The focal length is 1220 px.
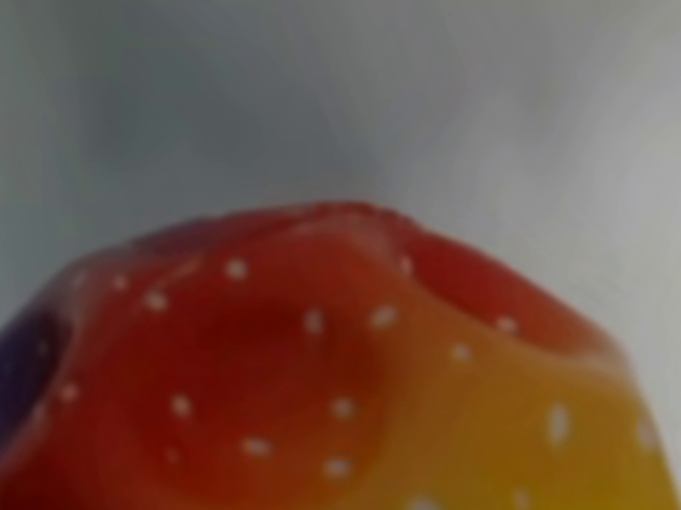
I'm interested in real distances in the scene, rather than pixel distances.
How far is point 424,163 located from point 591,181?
0.077ft

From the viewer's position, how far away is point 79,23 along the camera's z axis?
0.162m

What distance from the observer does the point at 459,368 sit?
7.2 cm

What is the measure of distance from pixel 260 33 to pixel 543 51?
0.038 metres

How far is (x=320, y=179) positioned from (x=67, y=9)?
41 mm

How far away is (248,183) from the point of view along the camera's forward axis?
171mm

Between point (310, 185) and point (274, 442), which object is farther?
point (310, 185)

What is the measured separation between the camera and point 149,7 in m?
0.162

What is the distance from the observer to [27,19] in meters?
0.162

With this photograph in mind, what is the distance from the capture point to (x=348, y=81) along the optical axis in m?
0.167

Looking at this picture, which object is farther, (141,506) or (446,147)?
(446,147)

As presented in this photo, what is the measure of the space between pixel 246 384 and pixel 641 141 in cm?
11.5

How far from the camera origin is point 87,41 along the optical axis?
16.3 centimetres

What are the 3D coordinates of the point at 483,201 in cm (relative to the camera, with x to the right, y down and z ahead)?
(2.0, -0.7, 17.4)

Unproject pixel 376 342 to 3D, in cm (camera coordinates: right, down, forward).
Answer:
(0.2, 0.5, 7.2)

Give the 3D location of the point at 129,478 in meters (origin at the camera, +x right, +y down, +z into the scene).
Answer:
(-0.012, 0.012, 0.067)

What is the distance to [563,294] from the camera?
0.586 feet

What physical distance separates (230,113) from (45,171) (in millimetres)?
27

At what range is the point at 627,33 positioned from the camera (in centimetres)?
16.8

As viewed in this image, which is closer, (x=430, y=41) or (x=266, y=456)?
(x=266, y=456)
